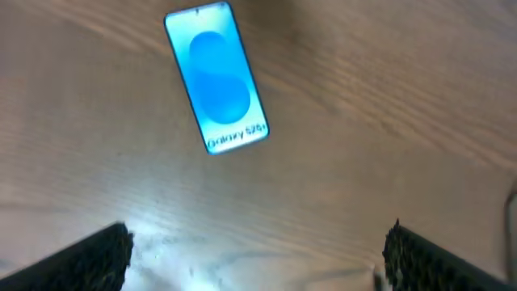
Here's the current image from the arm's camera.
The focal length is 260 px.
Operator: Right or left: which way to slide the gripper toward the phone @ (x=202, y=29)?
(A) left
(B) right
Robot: A
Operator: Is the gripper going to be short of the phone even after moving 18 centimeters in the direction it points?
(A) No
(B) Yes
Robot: B
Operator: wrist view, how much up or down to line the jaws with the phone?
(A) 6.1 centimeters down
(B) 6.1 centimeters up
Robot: B
